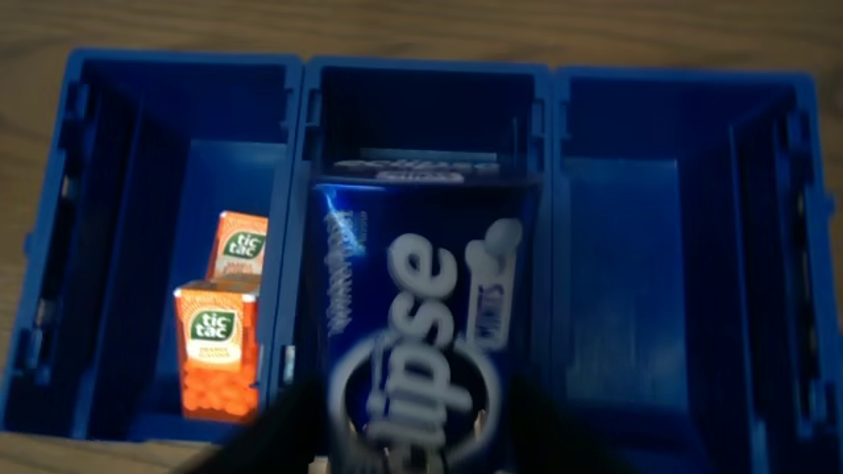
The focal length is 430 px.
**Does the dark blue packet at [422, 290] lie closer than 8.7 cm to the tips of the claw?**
Yep

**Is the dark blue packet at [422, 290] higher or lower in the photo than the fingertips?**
Higher

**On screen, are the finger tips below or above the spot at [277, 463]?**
Above

